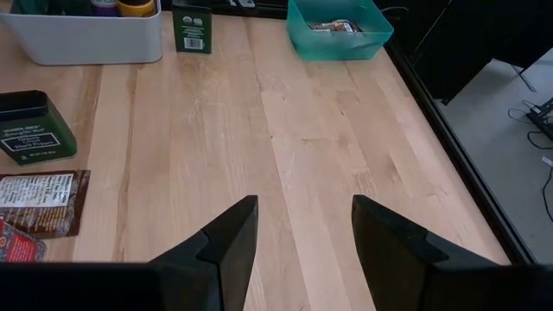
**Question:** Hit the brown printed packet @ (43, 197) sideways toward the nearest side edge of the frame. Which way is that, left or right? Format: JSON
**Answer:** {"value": "left"}

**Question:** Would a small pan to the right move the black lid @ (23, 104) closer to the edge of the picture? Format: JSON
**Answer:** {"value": "yes"}

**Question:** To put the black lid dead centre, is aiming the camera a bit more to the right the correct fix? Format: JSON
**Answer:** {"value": "no"}

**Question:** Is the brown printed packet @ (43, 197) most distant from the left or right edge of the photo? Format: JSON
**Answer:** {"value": "right"}

